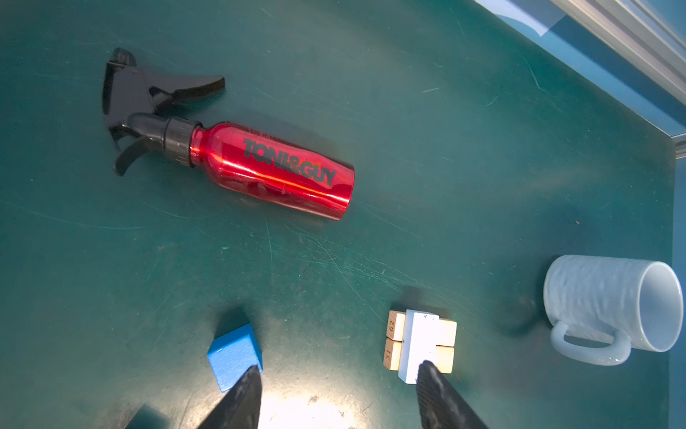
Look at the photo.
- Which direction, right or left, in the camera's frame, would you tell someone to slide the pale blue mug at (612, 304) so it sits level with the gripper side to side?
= left
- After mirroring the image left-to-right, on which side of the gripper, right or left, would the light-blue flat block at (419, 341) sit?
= left
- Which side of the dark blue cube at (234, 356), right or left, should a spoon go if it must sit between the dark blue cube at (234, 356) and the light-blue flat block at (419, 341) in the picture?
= right
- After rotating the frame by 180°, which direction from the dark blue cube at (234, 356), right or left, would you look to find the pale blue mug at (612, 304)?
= left
